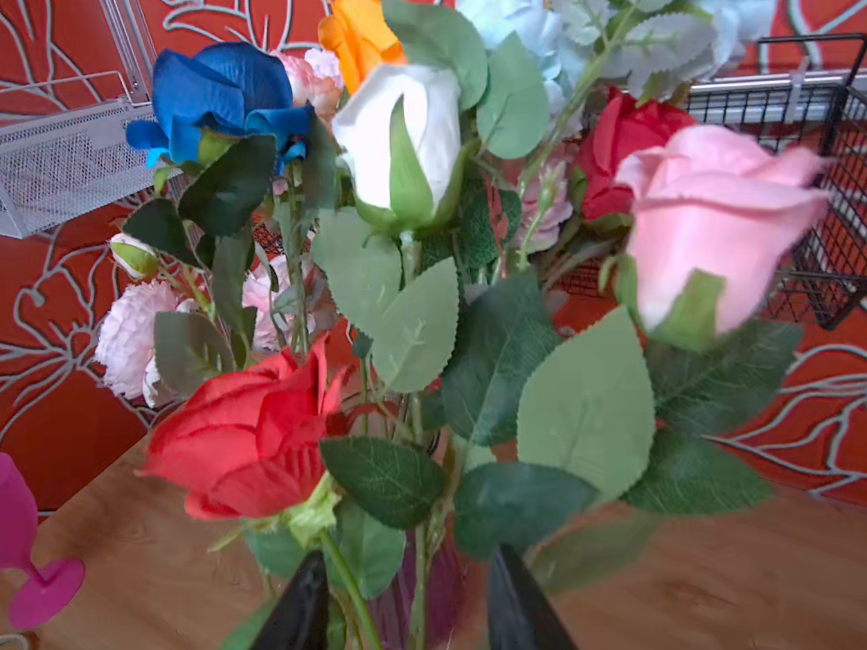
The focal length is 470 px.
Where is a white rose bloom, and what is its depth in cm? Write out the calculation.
Location: (423, 85)
Opposite edges: (334, 137), (460, 137)
Size in pixels = 460 - 334 = 126 px
Actual size ≈ 4.4 cm
Depth = focal length · actual size / size in pixels = 470 · 4.4 / 126 = 16.4 cm
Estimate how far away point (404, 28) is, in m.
0.165
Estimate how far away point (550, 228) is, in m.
0.231
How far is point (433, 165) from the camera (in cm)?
15.9
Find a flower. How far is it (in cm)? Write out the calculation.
Location: (728, 206)
Opposite edges: (712, 126), (742, 322)
Size in pixels = √((742 - 712)² + (322 - 126)²) = 198 px
Actual size ≈ 4.8 cm
Depth = focal length · actual size / size in pixels = 470 · 4.8 / 198 = 11.4 cm
